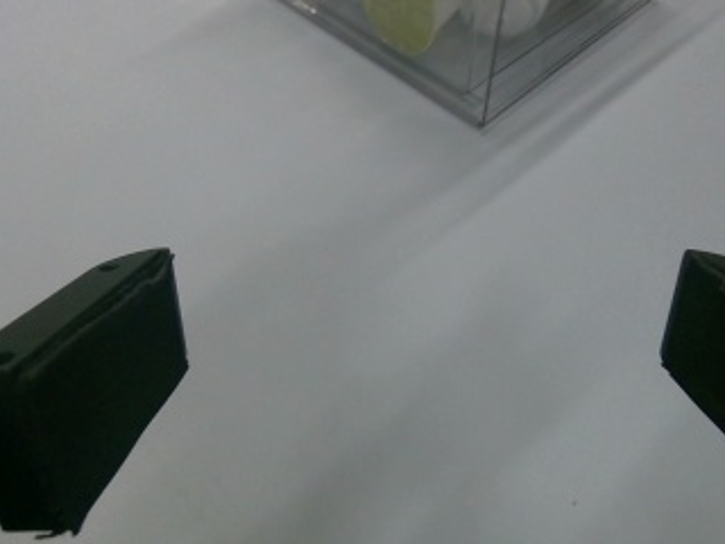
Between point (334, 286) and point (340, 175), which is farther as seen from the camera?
point (340, 175)

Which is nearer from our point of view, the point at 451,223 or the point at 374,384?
the point at 374,384

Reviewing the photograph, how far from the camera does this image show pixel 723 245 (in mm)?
186

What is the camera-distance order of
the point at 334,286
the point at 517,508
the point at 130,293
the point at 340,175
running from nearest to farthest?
1. the point at 130,293
2. the point at 517,508
3. the point at 334,286
4. the point at 340,175

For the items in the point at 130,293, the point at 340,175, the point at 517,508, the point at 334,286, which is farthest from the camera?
the point at 340,175

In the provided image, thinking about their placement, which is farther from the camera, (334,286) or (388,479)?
(334,286)

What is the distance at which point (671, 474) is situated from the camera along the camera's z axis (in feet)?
0.484

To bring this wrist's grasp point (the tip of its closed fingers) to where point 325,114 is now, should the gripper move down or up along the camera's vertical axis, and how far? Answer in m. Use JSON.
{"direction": "up", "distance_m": 0.072}

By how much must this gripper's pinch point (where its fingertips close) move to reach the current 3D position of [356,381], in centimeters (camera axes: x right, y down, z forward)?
(-1.3, 4.3, 6.4)

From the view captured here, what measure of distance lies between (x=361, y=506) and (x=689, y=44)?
27.7cm

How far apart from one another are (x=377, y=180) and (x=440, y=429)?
10.9 centimetres

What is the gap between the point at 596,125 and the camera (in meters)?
0.224

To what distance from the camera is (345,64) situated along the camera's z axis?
258 millimetres

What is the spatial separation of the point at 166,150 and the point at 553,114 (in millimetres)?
184

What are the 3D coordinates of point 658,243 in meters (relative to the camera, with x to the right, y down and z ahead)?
(0.118, -0.011, 0.189)

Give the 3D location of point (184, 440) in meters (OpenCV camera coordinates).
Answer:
(-0.058, 0.056, 0.166)

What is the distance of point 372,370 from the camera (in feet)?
0.567

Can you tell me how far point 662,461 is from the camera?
0.150 m

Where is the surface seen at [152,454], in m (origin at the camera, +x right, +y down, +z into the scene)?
(-0.068, 0.060, 0.164)

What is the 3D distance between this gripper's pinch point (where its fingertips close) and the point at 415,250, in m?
0.090

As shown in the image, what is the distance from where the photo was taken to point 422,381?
6.66 inches

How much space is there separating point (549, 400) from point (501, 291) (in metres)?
0.043

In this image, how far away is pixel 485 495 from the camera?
0.150m

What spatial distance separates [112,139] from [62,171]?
2.6cm

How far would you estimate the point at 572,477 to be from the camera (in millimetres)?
150

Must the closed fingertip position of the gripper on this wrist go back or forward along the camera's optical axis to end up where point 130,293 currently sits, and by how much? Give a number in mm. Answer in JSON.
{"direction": "back", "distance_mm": 29}

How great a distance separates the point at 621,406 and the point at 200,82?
244 mm
